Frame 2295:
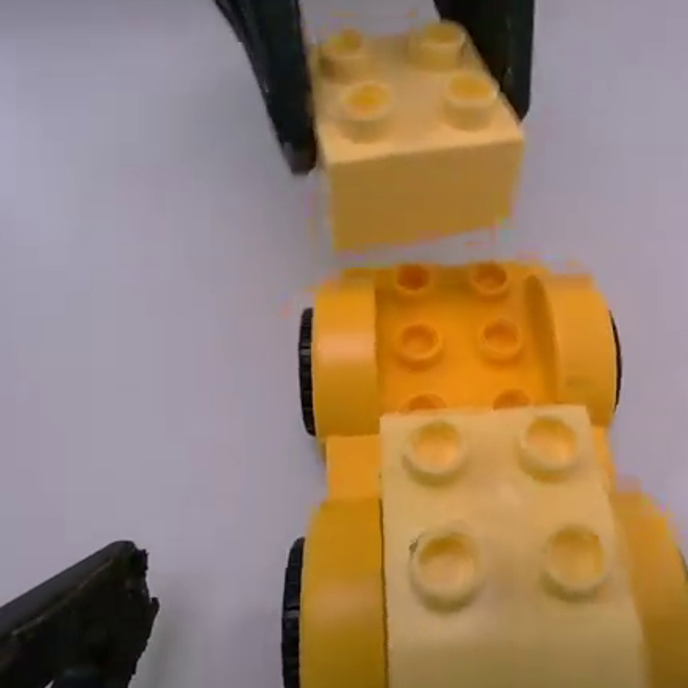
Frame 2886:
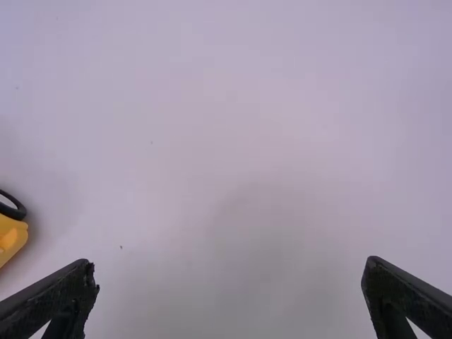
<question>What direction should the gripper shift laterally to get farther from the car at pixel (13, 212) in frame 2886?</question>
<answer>right</answer>
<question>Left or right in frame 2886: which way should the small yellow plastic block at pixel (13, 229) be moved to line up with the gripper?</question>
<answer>right</answer>
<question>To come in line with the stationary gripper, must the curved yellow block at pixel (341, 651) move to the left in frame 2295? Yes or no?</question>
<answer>no</answer>
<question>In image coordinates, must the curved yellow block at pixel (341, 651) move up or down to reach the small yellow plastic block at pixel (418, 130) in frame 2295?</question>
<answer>up</answer>
